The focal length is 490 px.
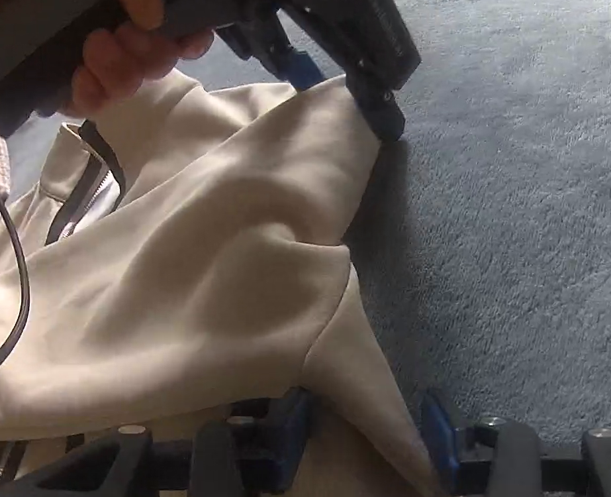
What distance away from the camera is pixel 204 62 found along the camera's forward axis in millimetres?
511

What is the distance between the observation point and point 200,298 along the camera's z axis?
0.213 meters

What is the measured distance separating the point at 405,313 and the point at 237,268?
0.071 meters

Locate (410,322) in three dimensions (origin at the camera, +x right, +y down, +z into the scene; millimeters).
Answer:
(42, 29, 193)

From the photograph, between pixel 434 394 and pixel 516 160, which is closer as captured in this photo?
pixel 434 394

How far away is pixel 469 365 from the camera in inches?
6.72

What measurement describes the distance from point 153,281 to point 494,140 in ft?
0.610

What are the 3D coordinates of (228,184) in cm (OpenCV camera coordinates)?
(-3.6, -3.0, 22.8)

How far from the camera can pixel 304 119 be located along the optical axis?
0.257 meters

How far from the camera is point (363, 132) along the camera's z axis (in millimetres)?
246

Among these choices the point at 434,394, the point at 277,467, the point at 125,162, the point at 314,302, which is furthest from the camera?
the point at 125,162

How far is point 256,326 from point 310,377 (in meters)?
0.032

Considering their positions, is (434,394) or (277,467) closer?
(277,467)

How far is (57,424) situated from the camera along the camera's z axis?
21.0 cm

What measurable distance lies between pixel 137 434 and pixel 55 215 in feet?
1.171

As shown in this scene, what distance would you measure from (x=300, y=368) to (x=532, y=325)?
87mm

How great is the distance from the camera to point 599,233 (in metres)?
0.181

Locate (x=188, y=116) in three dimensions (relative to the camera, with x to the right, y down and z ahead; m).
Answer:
(-0.088, -0.099, 0.355)

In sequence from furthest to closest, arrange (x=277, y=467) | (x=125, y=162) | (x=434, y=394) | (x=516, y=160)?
(x=125, y=162) > (x=516, y=160) > (x=434, y=394) > (x=277, y=467)

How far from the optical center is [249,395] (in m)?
0.177

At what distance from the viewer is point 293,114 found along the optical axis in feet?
0.862

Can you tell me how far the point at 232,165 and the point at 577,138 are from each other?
17.4 centimetres

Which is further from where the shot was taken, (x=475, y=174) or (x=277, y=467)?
(x=475, y=174)
